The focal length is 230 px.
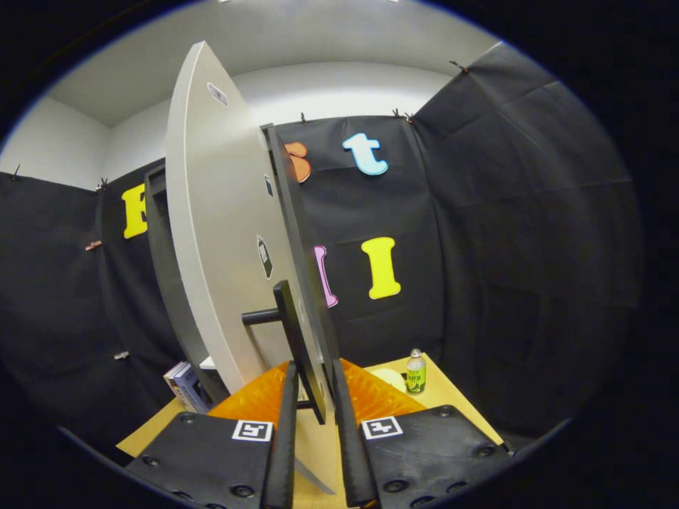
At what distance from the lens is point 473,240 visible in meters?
0.88

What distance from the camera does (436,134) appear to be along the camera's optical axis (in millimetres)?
920

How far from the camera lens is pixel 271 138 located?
44.2 cm

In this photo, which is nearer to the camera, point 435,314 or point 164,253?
point 164,253

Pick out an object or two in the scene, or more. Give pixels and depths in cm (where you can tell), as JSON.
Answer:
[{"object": "shoe cabinet door", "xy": [209, 240], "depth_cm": 11.3}, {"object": "small green bottle", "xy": [416, 372], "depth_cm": 58.5}, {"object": "yellow wooden table", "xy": [463, 410]}, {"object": "short post", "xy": [259, 317], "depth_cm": 13.0}, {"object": "dark edge strip", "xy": [297, 233], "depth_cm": 44.1}]

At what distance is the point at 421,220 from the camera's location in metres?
1.05

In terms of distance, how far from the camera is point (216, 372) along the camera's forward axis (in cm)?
50.8

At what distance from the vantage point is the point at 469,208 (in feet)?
2.85

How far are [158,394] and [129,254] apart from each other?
2.845 feet

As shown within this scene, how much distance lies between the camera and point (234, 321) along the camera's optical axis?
0.382ft

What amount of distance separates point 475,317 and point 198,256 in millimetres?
1100

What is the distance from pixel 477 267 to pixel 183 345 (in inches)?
42.79

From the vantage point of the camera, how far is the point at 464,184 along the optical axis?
2.814 ft

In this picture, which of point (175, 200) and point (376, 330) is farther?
point (376, 330)

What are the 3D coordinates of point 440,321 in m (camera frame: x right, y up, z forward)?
(0.525, -0.379, 1.058)

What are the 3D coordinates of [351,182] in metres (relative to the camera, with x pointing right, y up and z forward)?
(0.059, 0.376, 1.005)

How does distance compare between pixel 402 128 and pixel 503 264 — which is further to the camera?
pixel 402 128

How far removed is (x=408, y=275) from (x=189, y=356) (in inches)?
36.65
